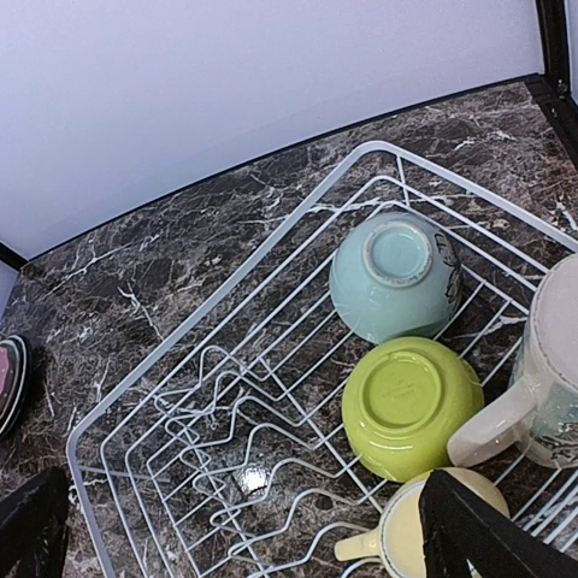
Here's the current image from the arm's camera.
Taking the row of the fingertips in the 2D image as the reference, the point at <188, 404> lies above it.
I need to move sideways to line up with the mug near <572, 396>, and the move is 0.136 m to the right.
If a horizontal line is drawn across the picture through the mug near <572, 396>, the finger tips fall below it.
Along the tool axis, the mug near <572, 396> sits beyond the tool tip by 0.037 m.
